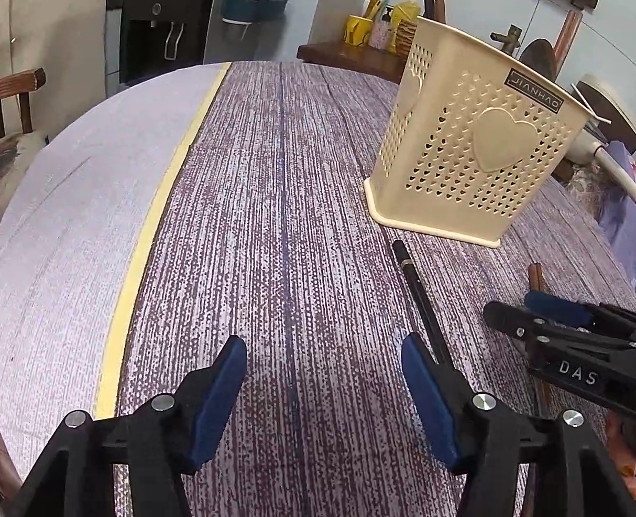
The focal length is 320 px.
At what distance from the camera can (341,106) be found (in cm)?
39.0

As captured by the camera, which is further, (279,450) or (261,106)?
(261,106)

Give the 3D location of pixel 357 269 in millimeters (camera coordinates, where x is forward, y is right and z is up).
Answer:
(201, 25, -7)

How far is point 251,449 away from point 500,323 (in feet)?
0.518

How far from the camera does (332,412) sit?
0.453ft

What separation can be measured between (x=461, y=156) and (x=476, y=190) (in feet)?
0.111

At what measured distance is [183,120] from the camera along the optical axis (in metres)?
0.286

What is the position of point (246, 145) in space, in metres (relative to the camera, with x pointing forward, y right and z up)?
(0.276, -0.066, 0.103)

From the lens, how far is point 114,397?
0.379ft

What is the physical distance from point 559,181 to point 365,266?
752mm

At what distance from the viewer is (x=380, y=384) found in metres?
0.153

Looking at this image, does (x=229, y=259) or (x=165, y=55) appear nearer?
(x=229, y=259)

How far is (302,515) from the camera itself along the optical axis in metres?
0.102

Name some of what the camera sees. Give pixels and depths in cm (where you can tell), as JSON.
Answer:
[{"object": "black chopstick", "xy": [421, 299], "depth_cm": 19.1}, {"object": "round table", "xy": [78, 230], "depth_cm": 16.9}, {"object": "water dispenser", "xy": [167, 21]}]

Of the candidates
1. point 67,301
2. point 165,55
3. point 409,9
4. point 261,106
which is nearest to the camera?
point 67,301

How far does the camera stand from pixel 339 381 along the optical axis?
150 mm

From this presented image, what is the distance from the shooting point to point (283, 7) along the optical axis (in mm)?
638

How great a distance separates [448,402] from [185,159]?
0.253m
